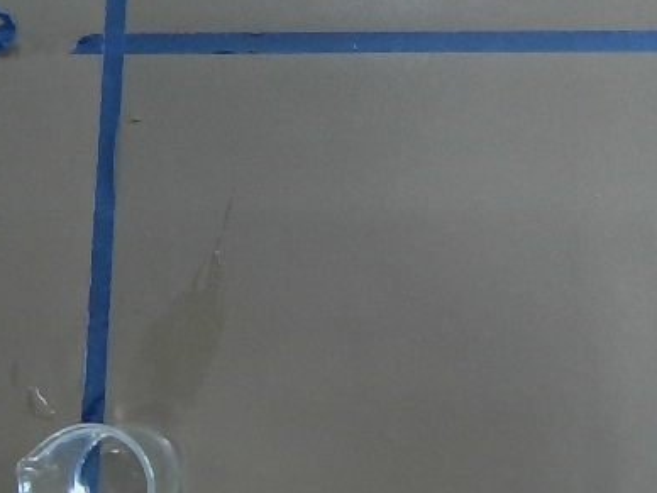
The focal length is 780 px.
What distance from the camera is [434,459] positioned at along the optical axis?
1.103 ft

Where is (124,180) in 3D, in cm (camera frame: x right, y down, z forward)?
(-9.4, -3.0, 36.5)

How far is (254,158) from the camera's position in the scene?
0.364m

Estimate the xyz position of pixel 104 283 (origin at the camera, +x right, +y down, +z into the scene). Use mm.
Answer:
(-102, 17, 356)

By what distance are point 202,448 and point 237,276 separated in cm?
7.8

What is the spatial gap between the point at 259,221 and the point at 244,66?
0.242 ft

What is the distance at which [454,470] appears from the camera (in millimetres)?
335

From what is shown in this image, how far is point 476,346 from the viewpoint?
1.131 ft

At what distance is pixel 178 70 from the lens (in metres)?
0.373

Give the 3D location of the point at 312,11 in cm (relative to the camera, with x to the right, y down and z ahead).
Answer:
(-0.8, -11.0, 37.6)

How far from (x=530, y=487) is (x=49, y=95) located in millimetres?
282

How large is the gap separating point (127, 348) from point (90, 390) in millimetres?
25

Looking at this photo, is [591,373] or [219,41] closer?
[591,373]

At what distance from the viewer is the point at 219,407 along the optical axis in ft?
1.128

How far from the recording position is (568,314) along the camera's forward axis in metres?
0.346

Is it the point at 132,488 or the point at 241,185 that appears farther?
the point at 241,185

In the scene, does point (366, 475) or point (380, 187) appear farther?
point (380, 187)

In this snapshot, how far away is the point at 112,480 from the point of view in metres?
0.339

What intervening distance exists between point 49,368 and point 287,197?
132 millimetres

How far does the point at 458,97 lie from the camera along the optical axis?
366mm

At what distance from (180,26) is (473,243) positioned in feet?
0.560
